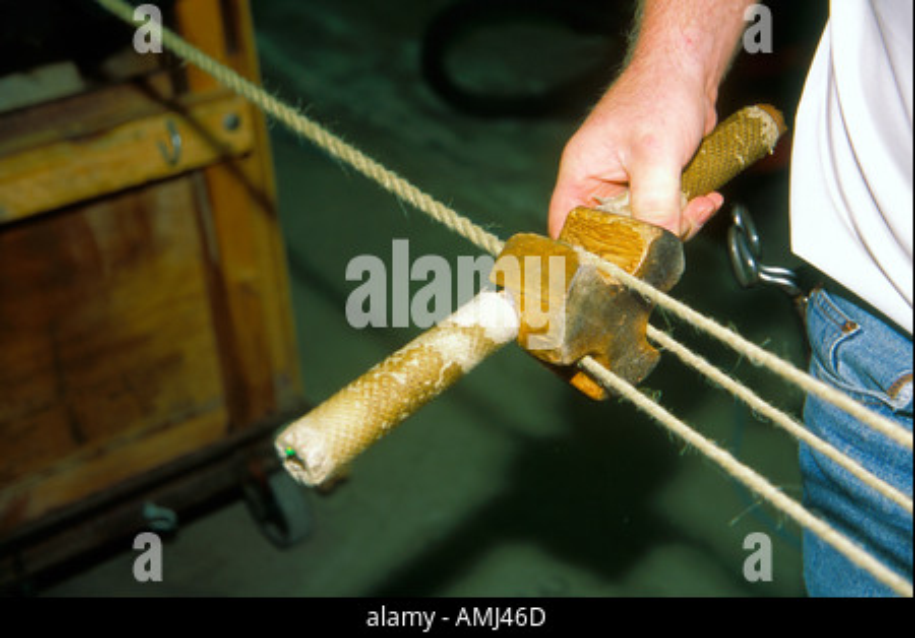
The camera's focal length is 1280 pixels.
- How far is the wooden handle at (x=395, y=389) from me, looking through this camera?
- 65.8 centimetres.
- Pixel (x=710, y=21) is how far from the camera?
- 85.9 centimetres.
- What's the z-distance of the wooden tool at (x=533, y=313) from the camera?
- 69.6 centimetres.
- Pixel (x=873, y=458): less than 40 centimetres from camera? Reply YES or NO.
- NO.
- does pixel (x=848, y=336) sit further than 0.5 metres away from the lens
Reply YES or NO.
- YES.
